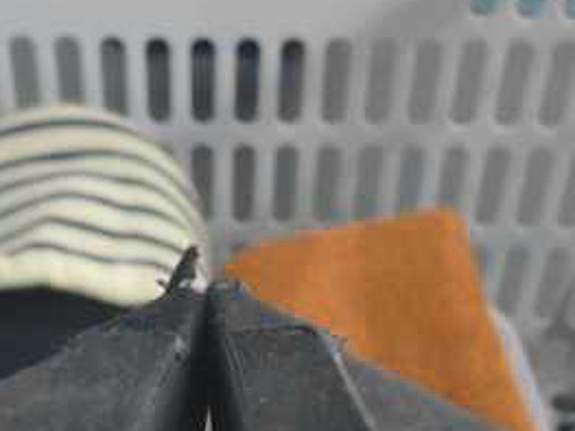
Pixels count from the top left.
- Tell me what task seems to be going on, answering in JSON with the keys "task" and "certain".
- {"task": "possibly picking up or sorting fabric items at a slotted plastic basket", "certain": false}
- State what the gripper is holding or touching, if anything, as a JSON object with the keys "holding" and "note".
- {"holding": null, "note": "The fingertips look closed together with nothing clearly held; they overlap the striped and orange items in view, but contact can't be confirmed."}
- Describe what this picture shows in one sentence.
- A blurry close-up shows dark gripper fingers in front of a striped cream-and-dark item that looks like fabric and a flat orange piece that looks like cloth, with a light grey slotted plastic wall like a basket's behind them.
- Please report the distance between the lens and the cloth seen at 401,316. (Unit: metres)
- 0.422m
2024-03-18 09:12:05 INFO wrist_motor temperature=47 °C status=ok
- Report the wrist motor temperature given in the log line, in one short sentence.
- The wrist motor temperature is 47 °C.
